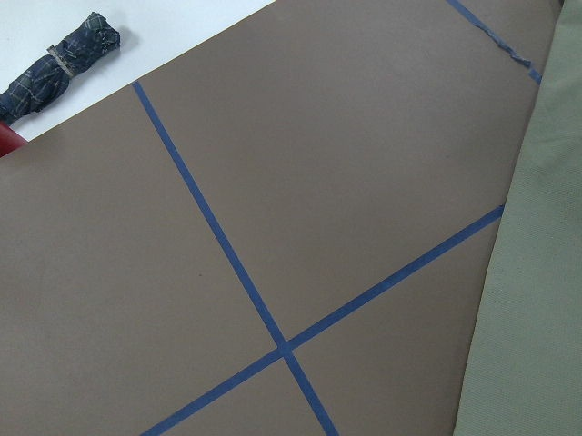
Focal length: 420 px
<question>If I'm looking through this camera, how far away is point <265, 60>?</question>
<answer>Point <265, 60> sits about 54.2 cm away.</answer>
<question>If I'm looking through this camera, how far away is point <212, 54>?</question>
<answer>Point <212, 54> sits about 55.7 cm away.</answer>
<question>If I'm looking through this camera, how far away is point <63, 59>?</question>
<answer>Point <63, 59> sits about 68.3 cm away.</answer>
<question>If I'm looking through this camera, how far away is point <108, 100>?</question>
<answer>Point <108, 100> sits about 55.4 cm away.</answer>
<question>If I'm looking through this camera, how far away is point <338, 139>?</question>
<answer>Point <338, 139> sits about 48.6 cm away.</answer>
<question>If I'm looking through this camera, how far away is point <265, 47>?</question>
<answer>Point <265, 47> sits about 54.9 cm away.</answer>
